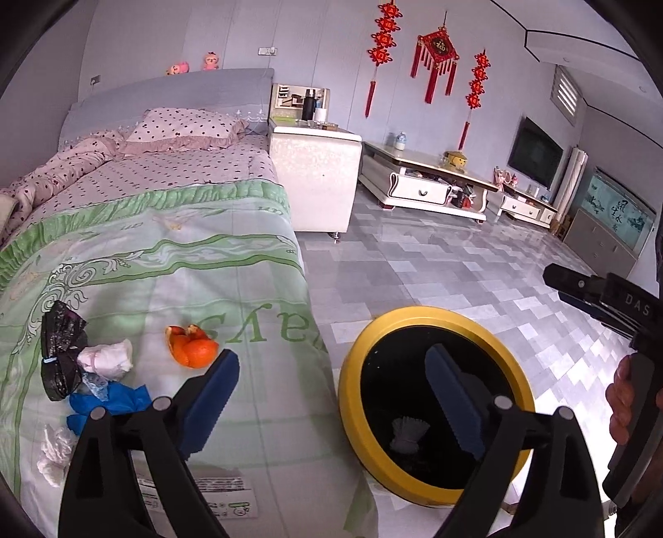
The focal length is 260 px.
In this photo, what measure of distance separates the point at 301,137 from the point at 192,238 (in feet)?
2.900

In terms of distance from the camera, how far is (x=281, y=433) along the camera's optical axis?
209 mm

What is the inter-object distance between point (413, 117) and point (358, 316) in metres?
2.231

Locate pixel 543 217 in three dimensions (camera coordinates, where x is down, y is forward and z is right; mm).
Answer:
(-1104, 3136, 3629)

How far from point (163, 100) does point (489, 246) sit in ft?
9.627

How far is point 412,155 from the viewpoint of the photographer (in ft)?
6.651

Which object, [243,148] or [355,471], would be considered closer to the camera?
[355,471]

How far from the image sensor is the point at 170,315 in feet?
0.970

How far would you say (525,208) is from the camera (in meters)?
2.885

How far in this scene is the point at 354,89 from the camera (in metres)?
1.831

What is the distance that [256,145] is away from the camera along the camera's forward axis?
122.8 cm

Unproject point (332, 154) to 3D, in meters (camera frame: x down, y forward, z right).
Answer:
(-0.634, 1.150, 0.007)

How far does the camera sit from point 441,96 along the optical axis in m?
1.967

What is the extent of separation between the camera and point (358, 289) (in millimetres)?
1151

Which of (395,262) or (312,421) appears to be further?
(395,262)

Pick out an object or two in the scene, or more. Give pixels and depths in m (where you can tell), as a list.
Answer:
- white nightstand (315, 177): 1.195 m
- crumpled white paper (407, 434)
- white tissue (107, 358)
- dotted pillow (182, 128): 1.147 m
- low TV stand (427, 182): 1.904 m
- black wrapper (61, 352)

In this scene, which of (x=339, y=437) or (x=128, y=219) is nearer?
(x=339, y=437)

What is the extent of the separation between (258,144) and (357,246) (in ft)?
2.770
